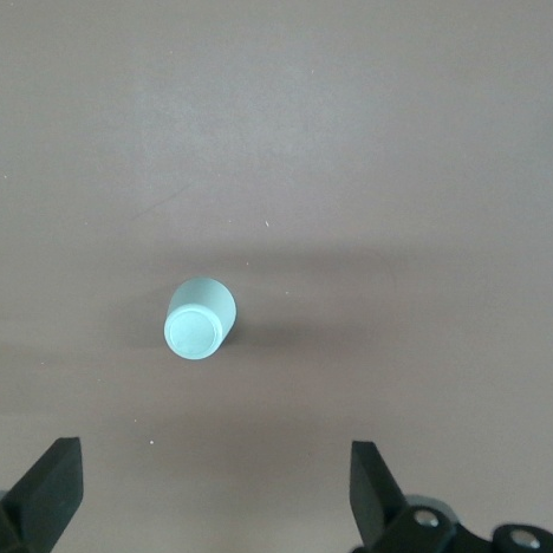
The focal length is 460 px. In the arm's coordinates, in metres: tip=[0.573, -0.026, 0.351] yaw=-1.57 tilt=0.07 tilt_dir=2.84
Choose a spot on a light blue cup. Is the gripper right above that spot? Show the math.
Light blue cup: pixel (202, 312)
Going straight down, the gripper lands at: (245, 280)
Error right in the picture ≈ -0.038 m
Error up in the picture ≈ -0.015 m
Picture right, in the arm's axes = (cos(yaw), sin(yaw)) = (cos(-1.57), sin(-1.57)) = (0.001, -1.000)
Picture up, in the arm's axes = (-sin(yaw), cos(yaw)) = (1.000, 0.001)
Move = error right * picture right + error up * picture up = -0.038 * (0.001, -1.000) + (-0.015) * (1.000, 0.001) = (-0.015, 0.038) m
Goal = tip + move = (0.573, -0.026) + (-0.015, 0.038) = (0.558, 0.012) m
Length of the move = sqrt((-0.015)^2 + 0.038^2) = 0.041 m
Lined up (within 0.02 m)? 0.041 >= 0.02, so no
